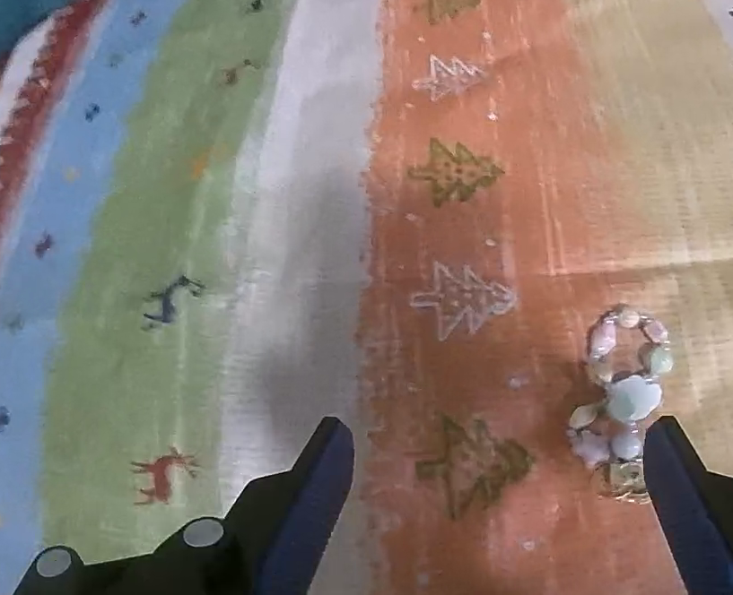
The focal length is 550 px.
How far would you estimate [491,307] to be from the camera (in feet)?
0.716

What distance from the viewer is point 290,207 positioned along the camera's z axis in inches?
10.50

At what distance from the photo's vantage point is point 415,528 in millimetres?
185

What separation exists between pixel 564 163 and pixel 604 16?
0.123 m

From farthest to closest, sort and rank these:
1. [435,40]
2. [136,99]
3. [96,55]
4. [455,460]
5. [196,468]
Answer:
[96,55], [136,99], [435,40], [196,468], [455,460]

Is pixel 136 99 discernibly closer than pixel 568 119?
No

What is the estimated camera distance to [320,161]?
0.275m

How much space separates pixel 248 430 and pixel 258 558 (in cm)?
14.7

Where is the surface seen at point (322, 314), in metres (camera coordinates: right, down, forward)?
(-0.019, 0.007, 0.235)

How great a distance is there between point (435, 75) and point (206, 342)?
183mm

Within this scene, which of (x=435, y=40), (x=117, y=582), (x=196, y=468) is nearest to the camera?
(x=117, y=582)

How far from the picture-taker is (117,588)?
2.88 inches

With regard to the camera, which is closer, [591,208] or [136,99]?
[591,208]

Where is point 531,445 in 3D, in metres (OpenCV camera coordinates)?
(0.059, 0.055, 0.189)

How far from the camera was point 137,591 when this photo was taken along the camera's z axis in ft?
0.239

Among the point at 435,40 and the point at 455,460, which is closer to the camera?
the point at 455,460

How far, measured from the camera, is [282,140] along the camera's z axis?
0.290 m

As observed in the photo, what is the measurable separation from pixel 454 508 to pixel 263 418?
0.280ft

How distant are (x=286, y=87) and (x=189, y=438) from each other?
202mm

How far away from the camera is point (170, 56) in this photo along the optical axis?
14.49 inches

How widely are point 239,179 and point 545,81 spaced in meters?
0.171

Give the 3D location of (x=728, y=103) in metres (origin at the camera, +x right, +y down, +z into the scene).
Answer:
(0.186, -0.105, 0.232)

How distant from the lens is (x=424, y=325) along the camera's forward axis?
0.724 feet
